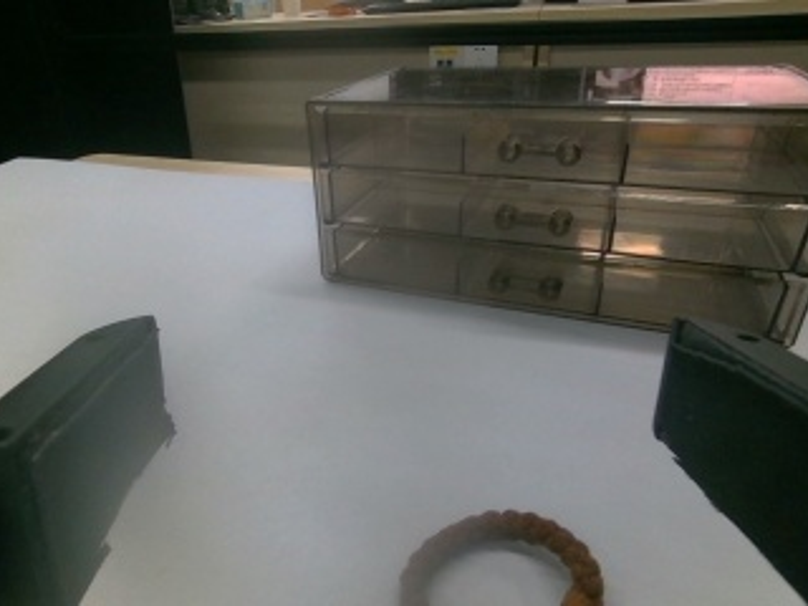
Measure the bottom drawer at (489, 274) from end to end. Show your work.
Actual size ~ 22.0 cm
Edges: (324, 256), (778, 307)
Apparent size = sqrt((778 - 324)**2 + (307 - 256)**2) = 457 px
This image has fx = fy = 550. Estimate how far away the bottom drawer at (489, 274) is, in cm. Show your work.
Depth = focal length * actual size / apparent size = 550 * 22.0 / 457 = 26.5 cm
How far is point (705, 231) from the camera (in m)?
0.235
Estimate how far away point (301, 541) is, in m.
0.177
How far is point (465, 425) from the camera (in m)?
0.216
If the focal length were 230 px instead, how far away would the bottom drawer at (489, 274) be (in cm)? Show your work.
Depth = focal length * actual size / apparent size = 230 * 22.0 / 457 = 11.1 cm
